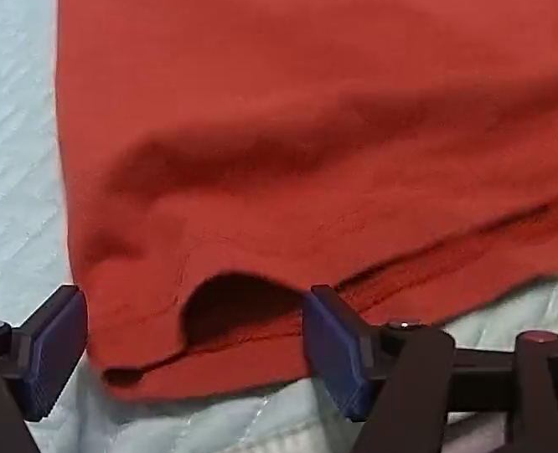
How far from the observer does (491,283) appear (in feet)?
0.541

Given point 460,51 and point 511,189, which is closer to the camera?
point 511,189

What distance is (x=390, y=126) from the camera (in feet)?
0.661

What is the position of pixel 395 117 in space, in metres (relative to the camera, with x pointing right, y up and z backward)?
(0.039, 0.035, -0.202)

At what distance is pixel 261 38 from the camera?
0.255 m

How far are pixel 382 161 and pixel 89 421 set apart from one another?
0.390 feet

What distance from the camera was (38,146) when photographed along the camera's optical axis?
9.63 inches

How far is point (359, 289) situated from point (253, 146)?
6.0cm

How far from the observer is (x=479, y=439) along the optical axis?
0.453 feet

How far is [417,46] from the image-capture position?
23.3 cm

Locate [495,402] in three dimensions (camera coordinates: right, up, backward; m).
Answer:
(0.037, -0.030, -0.098)

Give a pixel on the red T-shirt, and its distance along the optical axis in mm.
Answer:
[387,47], 237 mm

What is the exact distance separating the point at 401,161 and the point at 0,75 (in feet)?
0.691

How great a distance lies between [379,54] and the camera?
0.235 m

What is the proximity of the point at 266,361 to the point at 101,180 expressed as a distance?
80 mm

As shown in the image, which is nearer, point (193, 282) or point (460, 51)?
point (193, 282)

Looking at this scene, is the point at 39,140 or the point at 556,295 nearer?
the point at 556,295

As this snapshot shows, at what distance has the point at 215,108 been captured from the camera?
219 millimetres
